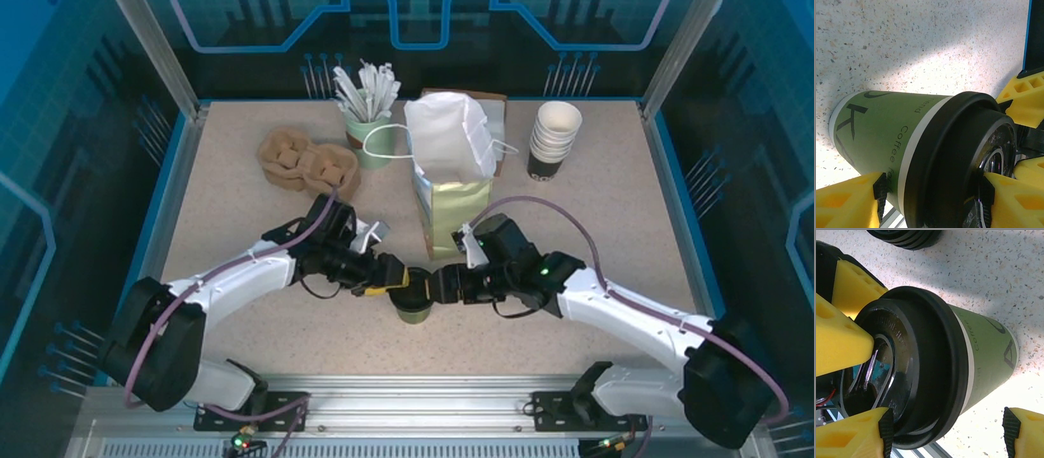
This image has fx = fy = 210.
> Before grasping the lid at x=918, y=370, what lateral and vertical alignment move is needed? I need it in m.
left by 0.012 m, up by 0.023 m
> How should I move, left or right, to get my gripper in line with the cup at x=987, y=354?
right
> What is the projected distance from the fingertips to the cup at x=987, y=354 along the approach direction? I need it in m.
0.041 m
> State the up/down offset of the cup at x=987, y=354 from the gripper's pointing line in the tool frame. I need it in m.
up by 0.009 m
